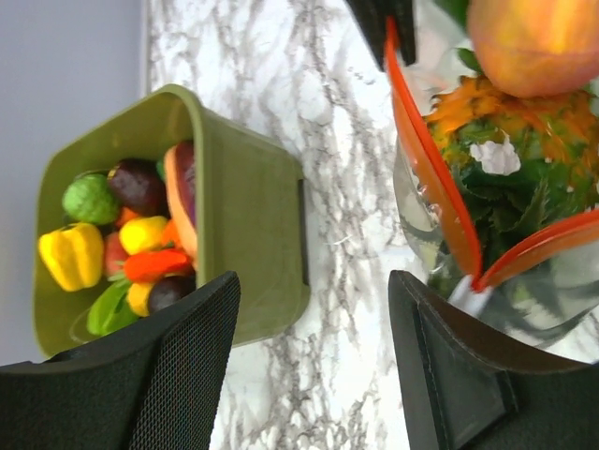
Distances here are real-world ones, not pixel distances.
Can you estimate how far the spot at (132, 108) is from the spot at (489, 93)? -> ~37.7 centimeters
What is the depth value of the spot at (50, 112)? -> ~67.3 centimeters
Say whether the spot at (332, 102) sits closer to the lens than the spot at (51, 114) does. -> yes
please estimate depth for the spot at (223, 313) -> ~12.9 centimeters
